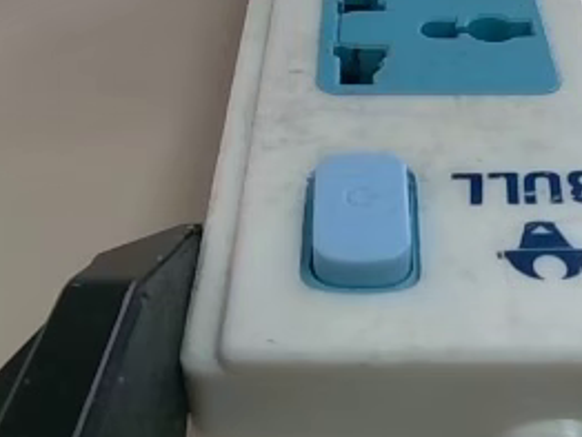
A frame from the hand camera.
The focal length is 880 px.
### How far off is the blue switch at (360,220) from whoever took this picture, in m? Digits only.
0.096

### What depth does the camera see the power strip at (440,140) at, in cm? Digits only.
11.0

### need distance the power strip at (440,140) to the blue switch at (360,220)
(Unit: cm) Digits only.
2.1

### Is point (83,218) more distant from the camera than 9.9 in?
no

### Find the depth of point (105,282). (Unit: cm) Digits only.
8.4

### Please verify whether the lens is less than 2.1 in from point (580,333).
no

